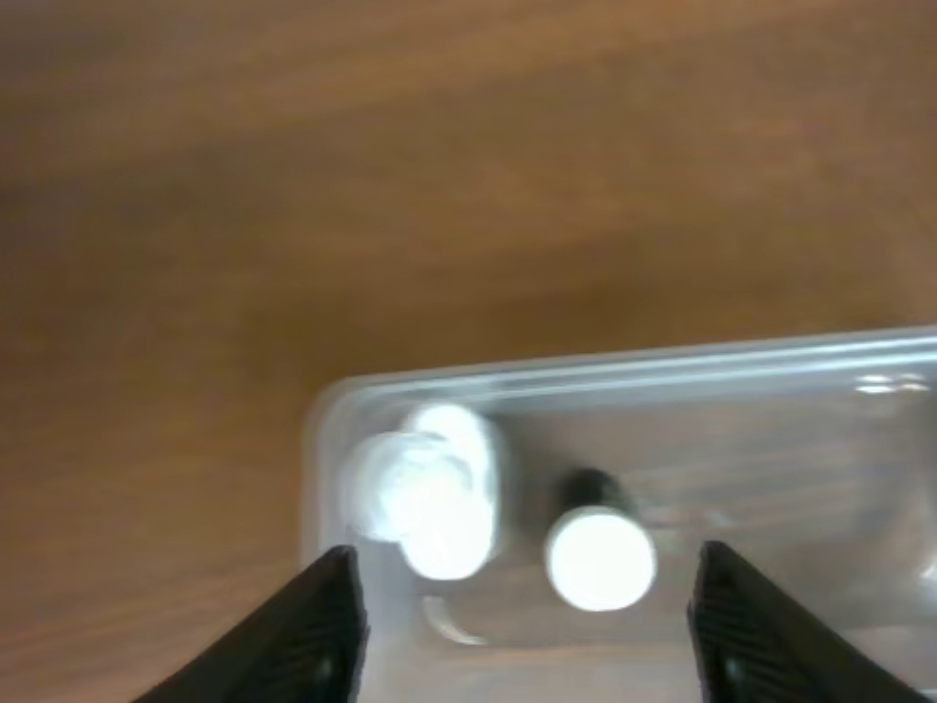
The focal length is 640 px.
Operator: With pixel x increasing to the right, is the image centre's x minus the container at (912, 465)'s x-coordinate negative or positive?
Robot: negative
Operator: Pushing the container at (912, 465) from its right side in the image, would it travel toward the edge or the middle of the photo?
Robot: the middle
